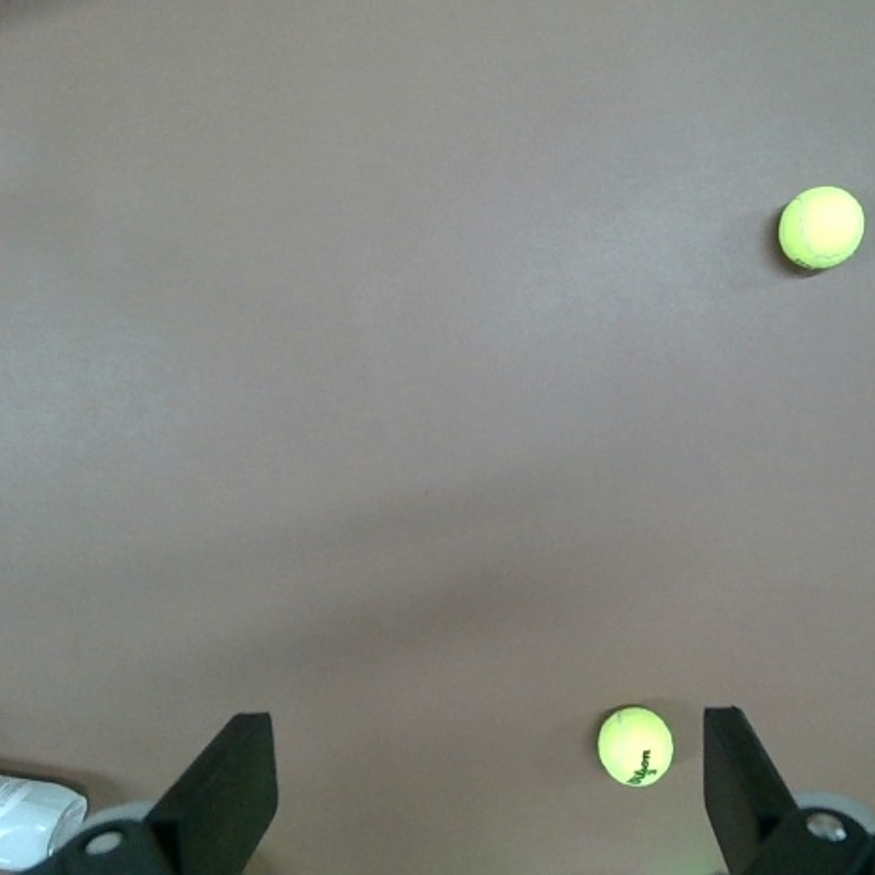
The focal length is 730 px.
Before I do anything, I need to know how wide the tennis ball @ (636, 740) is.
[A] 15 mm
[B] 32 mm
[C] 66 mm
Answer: C
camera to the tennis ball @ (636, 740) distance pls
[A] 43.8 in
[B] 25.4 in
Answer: B
